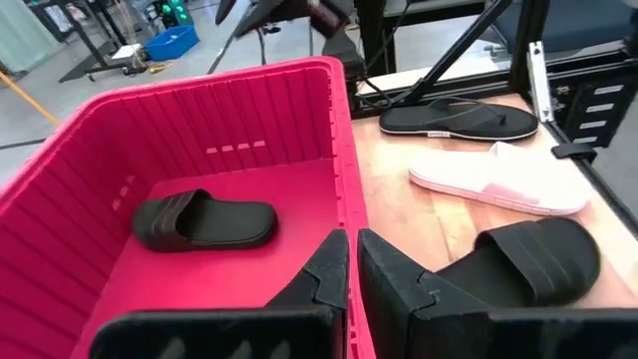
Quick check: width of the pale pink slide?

about 9.7 centimeters

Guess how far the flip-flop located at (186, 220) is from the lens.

about 52.7 centimeters

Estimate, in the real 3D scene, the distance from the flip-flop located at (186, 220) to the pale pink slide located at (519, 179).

about 51.4 centimeters

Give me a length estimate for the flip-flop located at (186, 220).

about 24.9 centimeters

